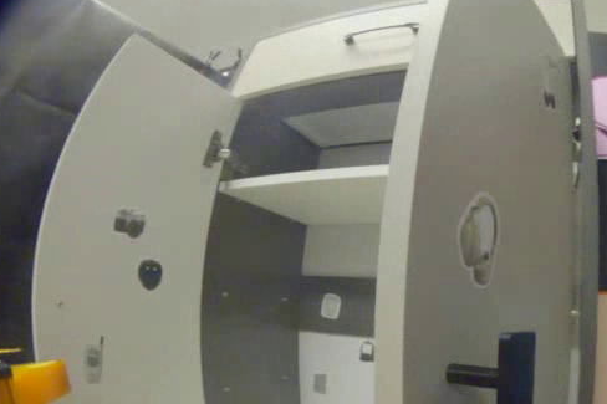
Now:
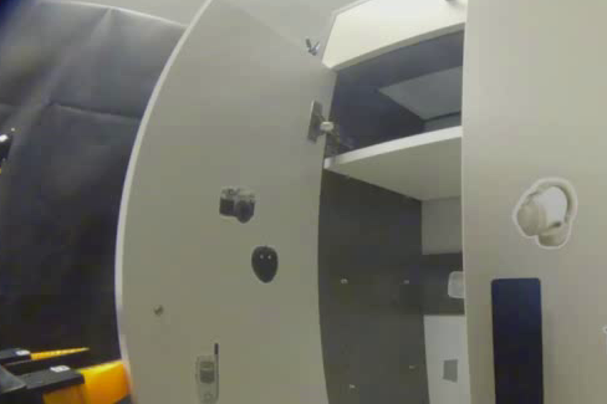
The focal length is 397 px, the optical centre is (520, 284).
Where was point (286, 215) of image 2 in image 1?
[176, 233]
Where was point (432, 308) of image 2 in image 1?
[306, 325]
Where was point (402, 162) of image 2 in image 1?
[282, 193]
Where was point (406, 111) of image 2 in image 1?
[305, 140]
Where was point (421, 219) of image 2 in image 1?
[304, 242]
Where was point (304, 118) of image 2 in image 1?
[202, 145]
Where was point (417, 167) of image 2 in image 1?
[296, 198]
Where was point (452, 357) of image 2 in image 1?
[321, 371]
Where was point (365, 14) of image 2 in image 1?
[276, 49]
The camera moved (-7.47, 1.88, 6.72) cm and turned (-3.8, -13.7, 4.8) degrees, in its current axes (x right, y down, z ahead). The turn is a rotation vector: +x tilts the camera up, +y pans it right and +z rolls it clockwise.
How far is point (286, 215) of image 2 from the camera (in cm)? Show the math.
Match in image 1: (176, 233)
Lens distortion: too large to triangulate
Depth by eye ≈ 37.4 cm
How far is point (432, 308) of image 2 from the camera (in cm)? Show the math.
Match in image 1: (306, 325)
Lens distortion: too large to triangulate
Depth by eye ≈ 67.0 cm
